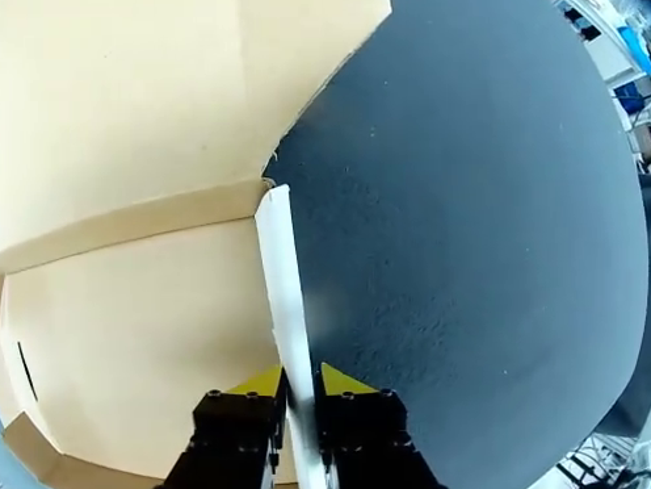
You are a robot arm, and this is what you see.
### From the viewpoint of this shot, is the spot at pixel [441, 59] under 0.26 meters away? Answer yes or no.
yes

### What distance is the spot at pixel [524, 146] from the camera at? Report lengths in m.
around 0.126 meters

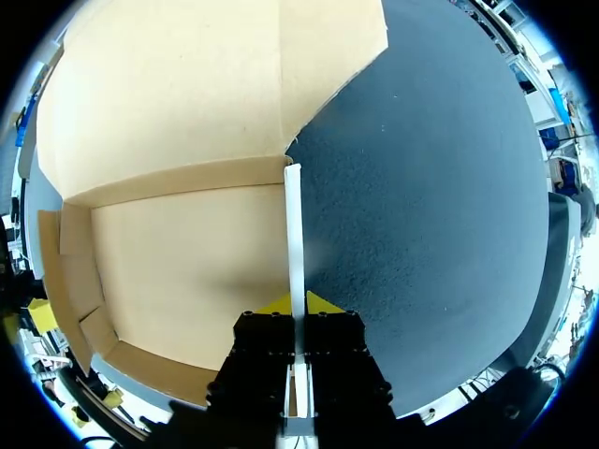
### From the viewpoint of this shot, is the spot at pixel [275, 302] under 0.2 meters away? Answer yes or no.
yes

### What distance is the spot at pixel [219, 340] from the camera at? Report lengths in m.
around 0.111 meters

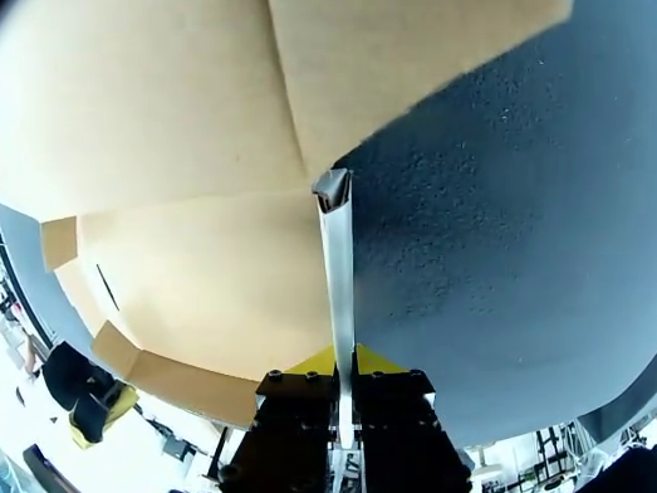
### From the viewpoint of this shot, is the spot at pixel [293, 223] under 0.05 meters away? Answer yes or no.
no

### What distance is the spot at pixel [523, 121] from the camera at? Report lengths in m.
around 0.071 meters

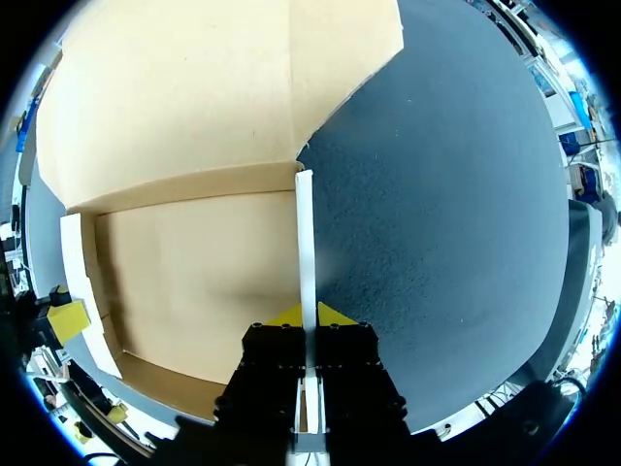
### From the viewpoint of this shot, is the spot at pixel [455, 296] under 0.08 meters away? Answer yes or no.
no

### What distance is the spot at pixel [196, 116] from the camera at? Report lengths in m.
around 0.101 meters

